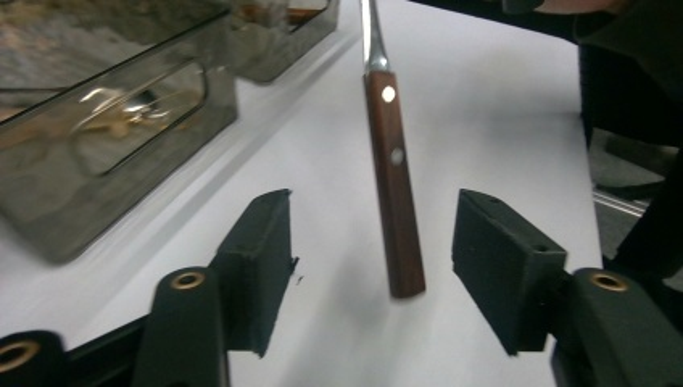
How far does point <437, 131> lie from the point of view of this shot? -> 27.6 cm
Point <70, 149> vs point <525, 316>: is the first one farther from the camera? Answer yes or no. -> yes
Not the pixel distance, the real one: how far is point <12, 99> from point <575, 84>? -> 48.9 cm
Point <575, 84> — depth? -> 35.8 cm
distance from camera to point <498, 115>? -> 30.3 cm
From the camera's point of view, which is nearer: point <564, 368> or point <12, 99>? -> point <564, 368>
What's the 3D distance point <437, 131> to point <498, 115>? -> 6.9 cm
